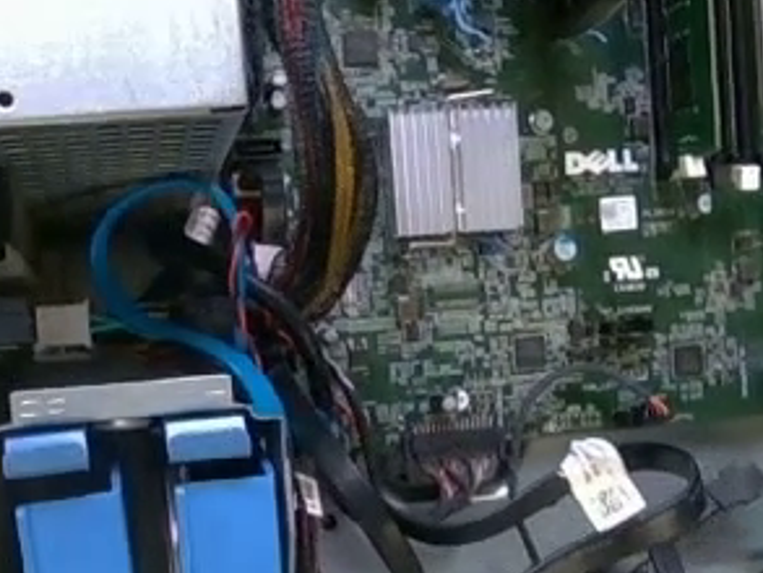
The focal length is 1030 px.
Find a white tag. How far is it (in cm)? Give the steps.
Pixel: (592, 467)
Edge pixels: (577, 441), (621, 520)
Size in the image = √((621 − 577)² + (520 − 441)²) = 90 px
True size ≈ 2.1 cm
Distance from the camera = focal length × true size / size in the image = 1030 × 2.1 / 90 = 24.0 cm
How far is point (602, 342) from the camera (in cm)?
35.7
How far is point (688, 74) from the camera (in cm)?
33.2
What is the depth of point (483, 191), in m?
0.339
